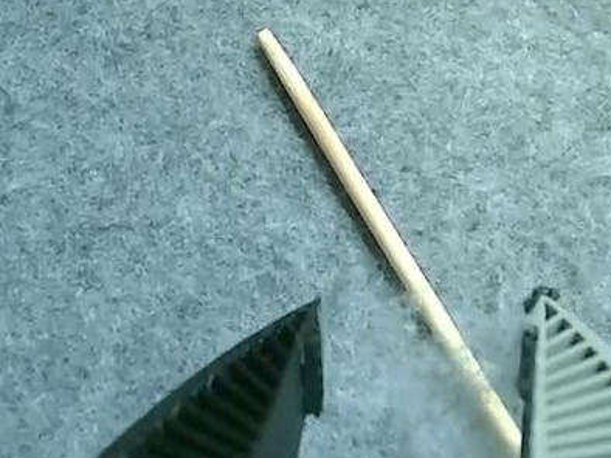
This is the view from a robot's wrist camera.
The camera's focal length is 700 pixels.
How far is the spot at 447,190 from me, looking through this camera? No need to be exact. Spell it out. nineteen centimetres
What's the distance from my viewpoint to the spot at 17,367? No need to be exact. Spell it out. eighteen centimetres
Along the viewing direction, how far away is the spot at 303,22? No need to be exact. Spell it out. twenty centimetres
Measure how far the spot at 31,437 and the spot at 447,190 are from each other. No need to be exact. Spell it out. twelve centimetres
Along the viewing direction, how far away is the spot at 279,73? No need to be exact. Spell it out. twenty centimetres
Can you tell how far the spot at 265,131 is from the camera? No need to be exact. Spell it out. nineteen centimetres
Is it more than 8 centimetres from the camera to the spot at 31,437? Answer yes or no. yes
